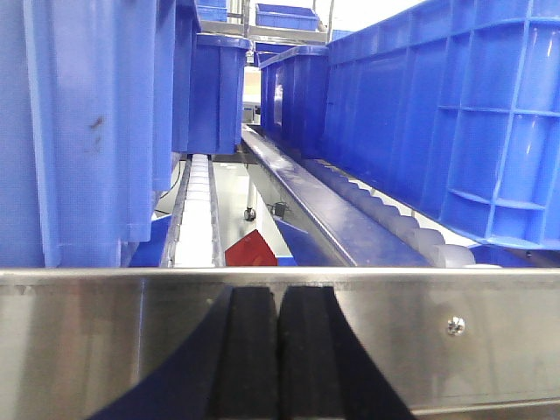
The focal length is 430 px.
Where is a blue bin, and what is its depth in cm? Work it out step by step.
Location: (216, 94)
Edge pixels: (211, 153), (224, 36)
Size in pixels = √((224 - 211)² + (153 - 36)²) = 118 px
Real size ≈ 17.7 cm
Depth = focal length × real size / size in pixels = 430 × 17.7 / 118 = 64.5 cm
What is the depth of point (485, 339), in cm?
21.0
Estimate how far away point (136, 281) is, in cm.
18.2
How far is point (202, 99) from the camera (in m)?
0.659
